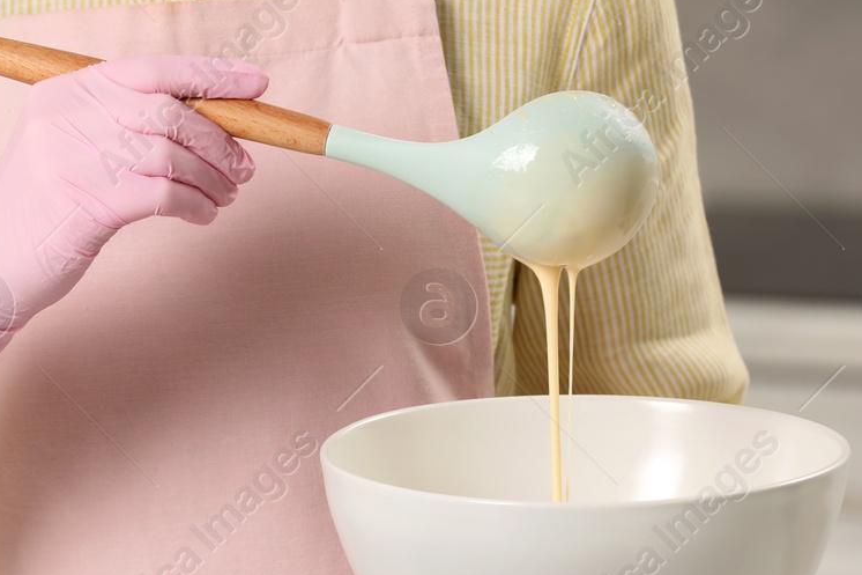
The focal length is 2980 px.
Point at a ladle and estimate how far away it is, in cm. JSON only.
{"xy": [481, 175], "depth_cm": 124.4}
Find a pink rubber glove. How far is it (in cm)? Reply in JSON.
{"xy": [69, 199], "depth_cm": 128.5}
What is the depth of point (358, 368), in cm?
144.9
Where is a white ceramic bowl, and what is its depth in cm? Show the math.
Position in the image: (593, 559)
Opposite edges: (342, 536), (830, 532)
Apparent size = sqrt((830 - 342)^2 + (536 - 532)^2) = 488 px
Physical size: about 19.7 cm
Distance from the camera = focal length * physical size / apparent size = 2980 * 19.7 / 488 = 120.3 cm
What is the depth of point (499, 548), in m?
1.16
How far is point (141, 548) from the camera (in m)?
1.45
